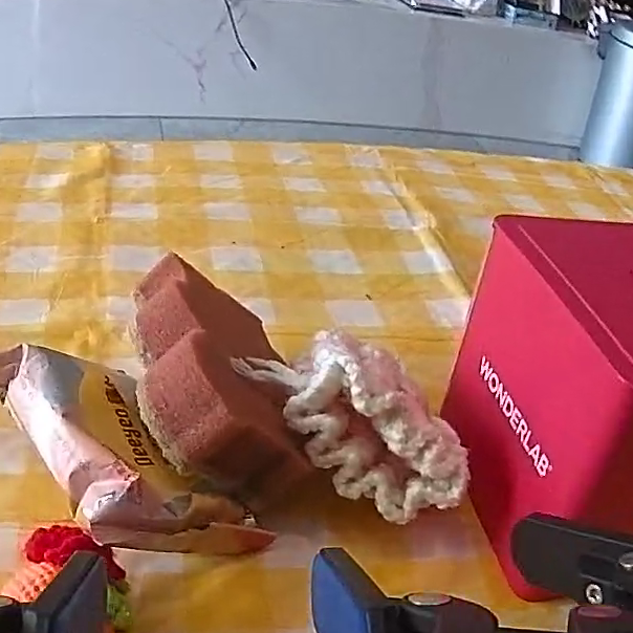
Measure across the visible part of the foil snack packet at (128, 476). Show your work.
Real size ~ 11.0 cm
Edge pixels: (13, 347), (196, 551)
Size in pixels = sqrt((196 - 13)**2 + (551 - 347)**2) = 274 px
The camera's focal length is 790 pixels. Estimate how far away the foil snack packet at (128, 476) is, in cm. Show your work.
Distance from the camera = focal length * real size / size in pixels = 790 * 11.0 / 274 = 31.7 cm
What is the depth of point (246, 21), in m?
1.55
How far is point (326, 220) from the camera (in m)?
0.52
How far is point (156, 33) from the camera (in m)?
1.55
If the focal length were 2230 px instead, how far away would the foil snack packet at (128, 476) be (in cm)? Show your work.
Distance from the camera = focal length * real size / size in pixels = 2230 * 11.0 / 274 = 89.5 cm
